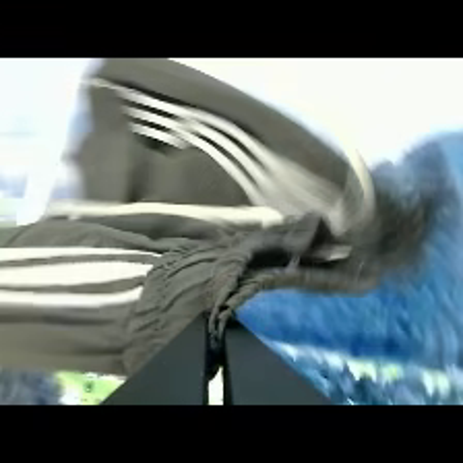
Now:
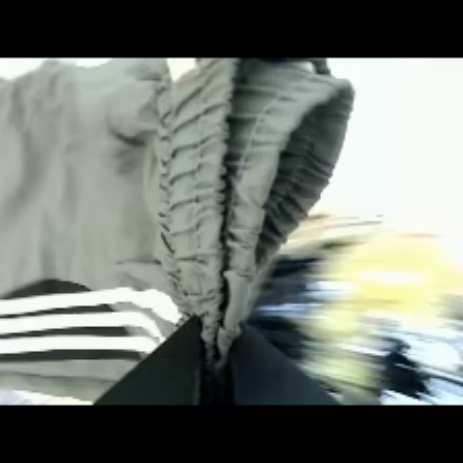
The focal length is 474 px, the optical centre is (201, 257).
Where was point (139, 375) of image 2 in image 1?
on the gripper
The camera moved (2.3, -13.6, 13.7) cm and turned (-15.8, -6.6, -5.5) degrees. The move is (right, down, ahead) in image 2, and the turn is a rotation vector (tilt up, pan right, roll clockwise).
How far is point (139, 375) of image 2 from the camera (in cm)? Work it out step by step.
Match in image 1: it moves with the camera, so can't triangulate
Depth ≈ 12.3 cm
